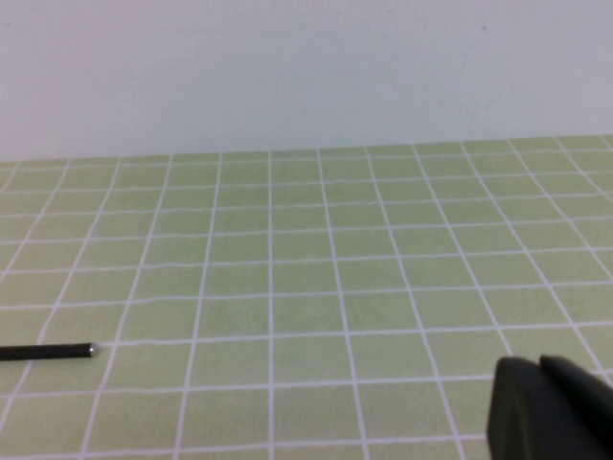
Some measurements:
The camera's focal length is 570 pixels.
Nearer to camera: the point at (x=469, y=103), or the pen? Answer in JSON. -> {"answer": "pen"}
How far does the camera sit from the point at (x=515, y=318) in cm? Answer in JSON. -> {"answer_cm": 37.2}
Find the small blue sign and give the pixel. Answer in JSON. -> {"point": null}
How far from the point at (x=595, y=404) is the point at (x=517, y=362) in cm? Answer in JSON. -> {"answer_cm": 1.8}
